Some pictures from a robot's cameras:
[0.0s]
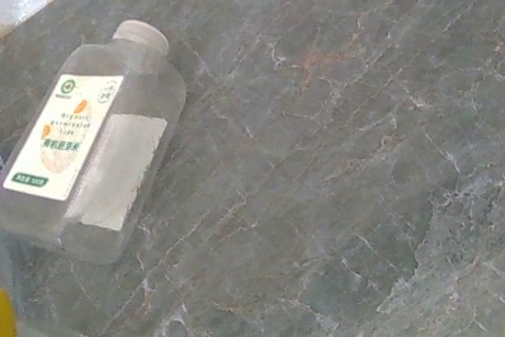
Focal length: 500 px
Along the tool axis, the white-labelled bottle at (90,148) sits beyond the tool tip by nineteen centimetres.
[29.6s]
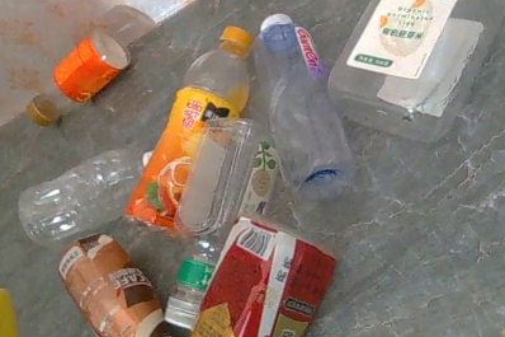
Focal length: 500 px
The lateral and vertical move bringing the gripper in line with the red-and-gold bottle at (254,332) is zero centimetres left and seventeen centimetres down.
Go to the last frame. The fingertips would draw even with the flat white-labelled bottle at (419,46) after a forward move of twenty-six centimetres.
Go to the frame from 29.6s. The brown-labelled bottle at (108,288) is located thirty-five centimetres from the end effector's fingertips.
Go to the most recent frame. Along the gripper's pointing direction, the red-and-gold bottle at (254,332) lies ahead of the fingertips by fifteen centimetres.
